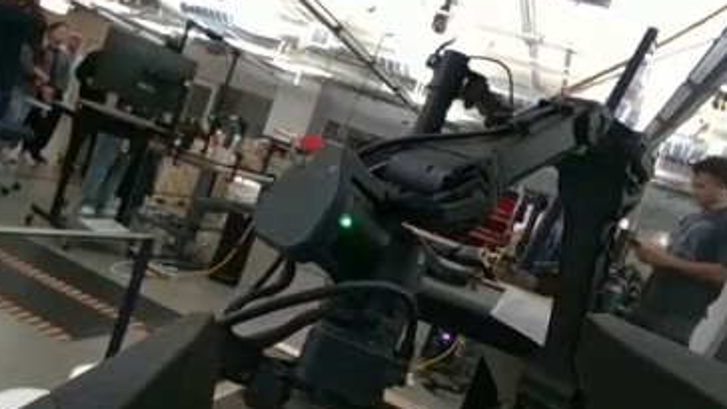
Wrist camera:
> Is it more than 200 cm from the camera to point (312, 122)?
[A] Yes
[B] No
A
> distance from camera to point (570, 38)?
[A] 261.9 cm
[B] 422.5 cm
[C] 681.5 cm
B
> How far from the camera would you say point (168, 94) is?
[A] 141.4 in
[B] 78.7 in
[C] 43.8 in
A
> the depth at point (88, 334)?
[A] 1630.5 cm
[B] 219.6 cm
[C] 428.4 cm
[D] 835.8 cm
B
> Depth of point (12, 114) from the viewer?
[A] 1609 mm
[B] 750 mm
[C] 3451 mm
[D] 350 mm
C
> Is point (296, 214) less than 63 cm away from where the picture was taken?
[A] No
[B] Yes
B
